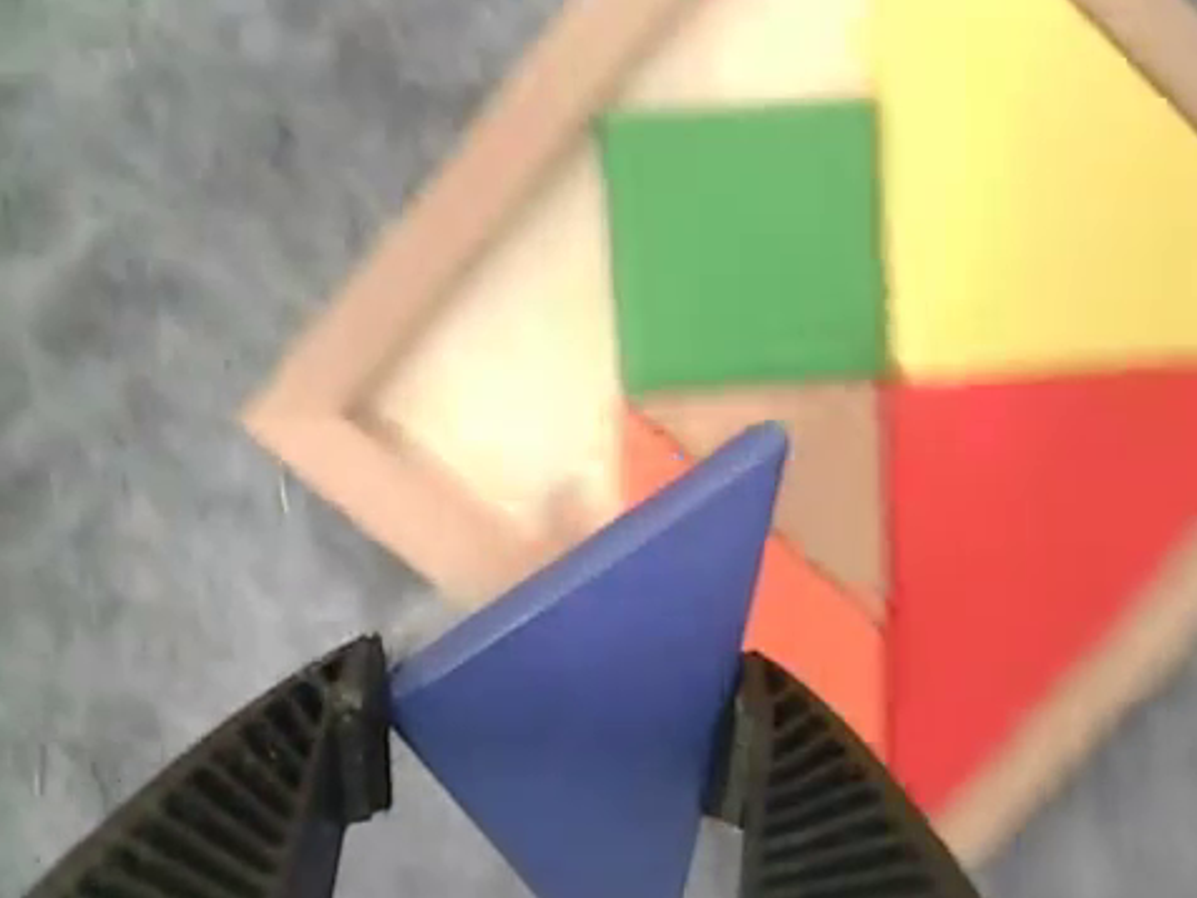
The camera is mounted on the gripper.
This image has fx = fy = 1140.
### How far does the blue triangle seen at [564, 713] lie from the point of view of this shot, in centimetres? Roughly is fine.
Somewhere near 12 centimetres.

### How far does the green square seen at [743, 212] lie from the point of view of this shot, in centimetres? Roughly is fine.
Somewhere near 16 centimetres.

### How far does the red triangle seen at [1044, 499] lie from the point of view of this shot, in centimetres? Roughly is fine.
Somewhere near 16 centimetres.

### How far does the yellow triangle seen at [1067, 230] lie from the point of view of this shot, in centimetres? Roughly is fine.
Somewhere near 16 centimetres.

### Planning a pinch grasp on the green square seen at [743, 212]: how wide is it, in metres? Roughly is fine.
Something like 0.04 metres.

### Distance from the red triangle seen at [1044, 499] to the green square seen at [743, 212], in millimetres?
Just about 60 millimetres.

